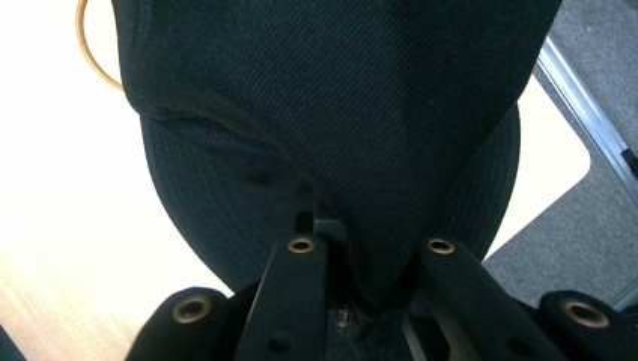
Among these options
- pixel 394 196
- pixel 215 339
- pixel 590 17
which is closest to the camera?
pixel 215 339

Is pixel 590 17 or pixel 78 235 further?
pixel 590 17

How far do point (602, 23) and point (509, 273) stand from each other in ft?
2.98

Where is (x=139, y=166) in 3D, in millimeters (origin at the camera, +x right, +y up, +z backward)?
(-182, 14, -331)

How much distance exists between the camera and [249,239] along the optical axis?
0.15m

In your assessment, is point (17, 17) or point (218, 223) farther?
point (17, 17)

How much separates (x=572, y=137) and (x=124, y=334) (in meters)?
0.53

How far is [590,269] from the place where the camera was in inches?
41.78

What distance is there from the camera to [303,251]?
0.08 meters

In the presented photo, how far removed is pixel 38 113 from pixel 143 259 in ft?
0.59

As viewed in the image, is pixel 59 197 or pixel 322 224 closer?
pixel 322 224

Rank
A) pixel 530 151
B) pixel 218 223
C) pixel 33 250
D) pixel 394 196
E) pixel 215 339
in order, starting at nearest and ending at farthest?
pixel 215 339 < pixel 394 196 < pixel 218 223 < pixel 33 250 < pixel 530 151

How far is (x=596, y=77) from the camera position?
3.593 feet

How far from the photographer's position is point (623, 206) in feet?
3.55

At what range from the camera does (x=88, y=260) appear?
320 millimetres

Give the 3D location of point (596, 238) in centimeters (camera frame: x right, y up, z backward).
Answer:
(91.6, -19.2, -106.9)

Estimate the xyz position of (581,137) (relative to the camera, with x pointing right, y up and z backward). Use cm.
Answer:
(87.4, 14.1, -107.8)

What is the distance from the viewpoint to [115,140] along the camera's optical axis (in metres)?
0.33

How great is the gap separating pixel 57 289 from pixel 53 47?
9.55 inches

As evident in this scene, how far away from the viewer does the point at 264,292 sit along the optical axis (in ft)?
0.20

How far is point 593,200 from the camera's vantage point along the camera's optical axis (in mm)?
1073

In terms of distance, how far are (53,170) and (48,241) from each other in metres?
0.07

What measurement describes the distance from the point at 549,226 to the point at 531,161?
0.87 metres
